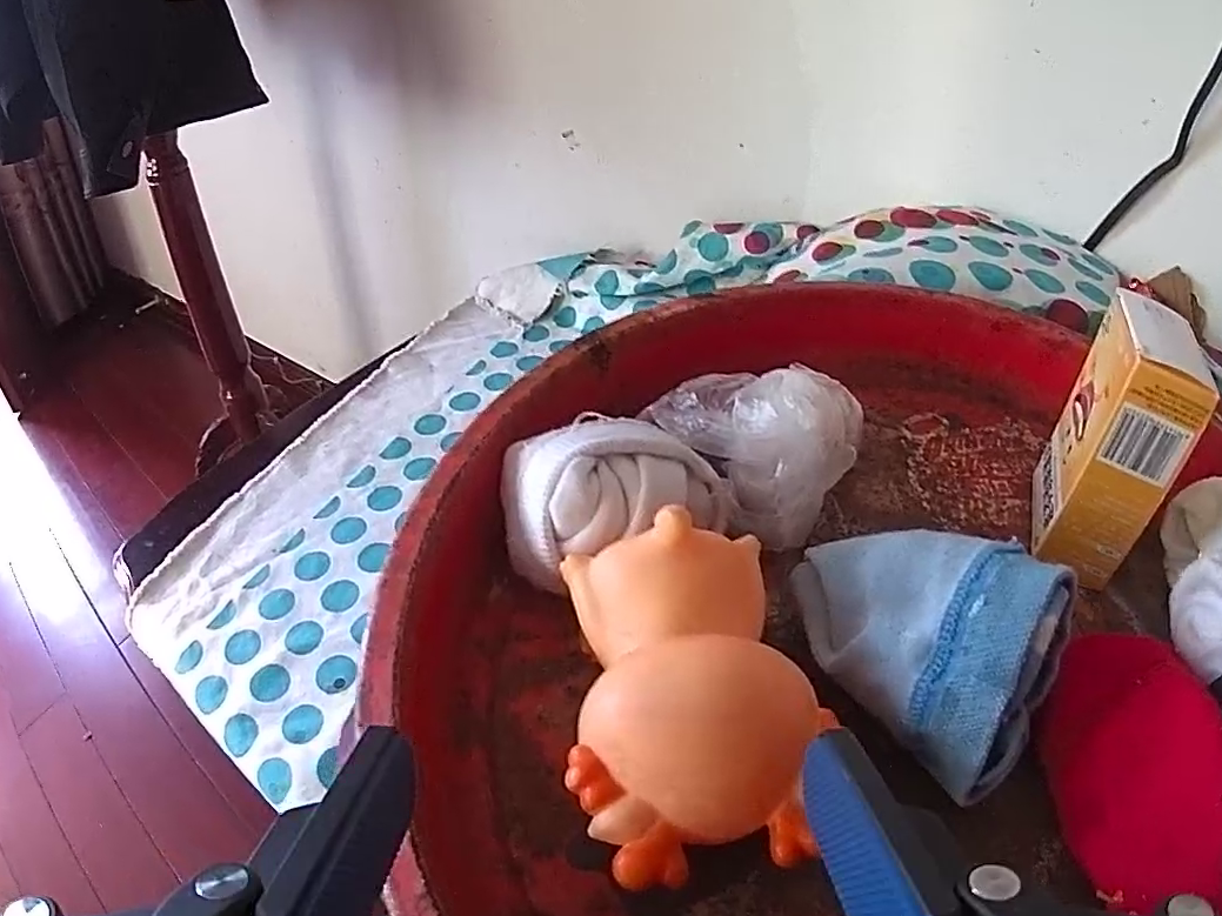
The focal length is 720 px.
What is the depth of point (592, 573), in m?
0.165
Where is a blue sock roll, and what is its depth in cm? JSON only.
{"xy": [937, 660], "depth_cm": 14.4}
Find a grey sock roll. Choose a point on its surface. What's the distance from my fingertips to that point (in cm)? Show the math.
Where the fingertips would meet: pixel (605, 729), depth ≈ 13.1 cm
Grey sock roll: pixel (596, 495), depth ≈ 17.5 cm
Ahead = object depth - fingertip depth = 17.5 - 13.1 = 4.4 cm
Right of the fingertips ≈ -0.2 cm
Down from the fingertips ≈ -4.6 cm
Total distance = √(ahead² + right² + down²) = √(4.4² + (-0.2)² + (-4.6)²) = 6.4 cm
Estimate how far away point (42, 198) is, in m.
1.450
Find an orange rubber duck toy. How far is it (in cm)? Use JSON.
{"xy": [690, 672], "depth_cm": 14.1}
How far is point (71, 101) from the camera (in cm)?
37.1
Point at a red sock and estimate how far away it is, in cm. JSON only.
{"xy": [1149, 766], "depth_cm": 11.7}
